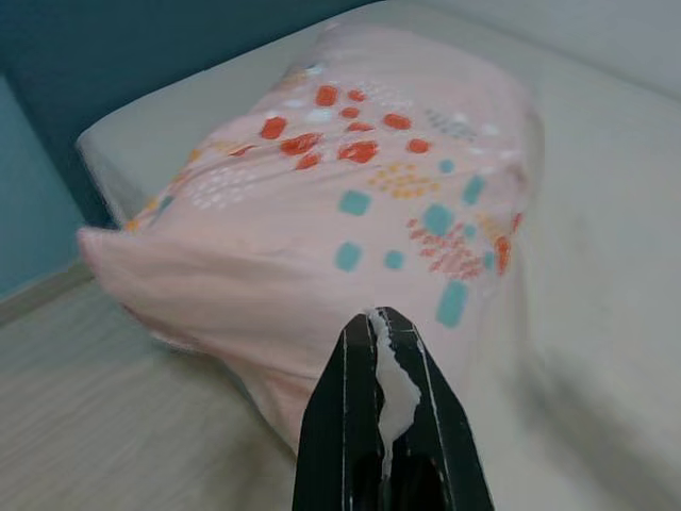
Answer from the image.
The z-distance from the camera to the point at [661, 310] is 0.491 metres.
Comparing the point at [130, 362] and the point at [265, 177], the more distant object is the point at [130, 362].
The straight-line distance between the point at [19, 440] and the point at [43, 369] is 0.133 metres.
The difference in camera distance, the point at [380, 77] minus the point at [574, 418], is 0.100 metres.
The point at [43, 369] is at a depth of 0.883 metres.
The point at [19, 440] lies at roughly 0.813 metres from the camera.
